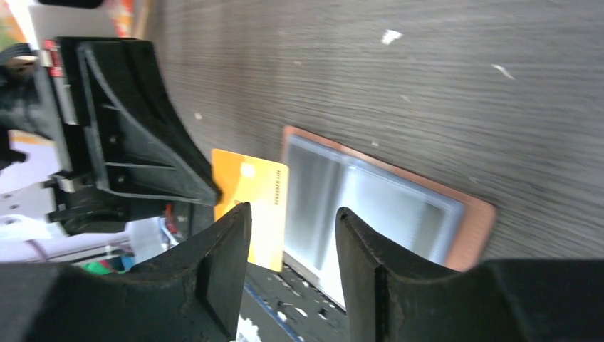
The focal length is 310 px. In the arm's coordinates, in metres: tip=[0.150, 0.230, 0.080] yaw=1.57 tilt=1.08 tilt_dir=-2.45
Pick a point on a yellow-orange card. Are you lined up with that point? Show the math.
Yellow-orange card: pixel (250, 178)
Spot straight below the gripper: (376, 195)
Error right in the picture ≈ -0.060 m
Error up in the picture ≈ 0.009 m
Picture right, in the arm's axes = (cos(yaw), sin(yaw)) = (cos(1.57), sin(1.57)) = (0.001, 1.000)
Picture up, in the arm's axes = (-sin(yaw), cos(yaw)) = (-1.000, 0.001)
Move = error right × picture right + error up × picture up = -0.060 × (0.001, 1.000) + 0.009 × (-1.000, 0.001) = (-0.009, -0.060) m
Goal = tip + move = (0.150, 0.230) + (-0.009, -0.060) = (0.141, 0.170) m
Length of the move = √((-0.009)² + (-0.060)²) = 0.061 m
Lined up (within 0.02 m)? 0.061 ≥ 0.02, so no
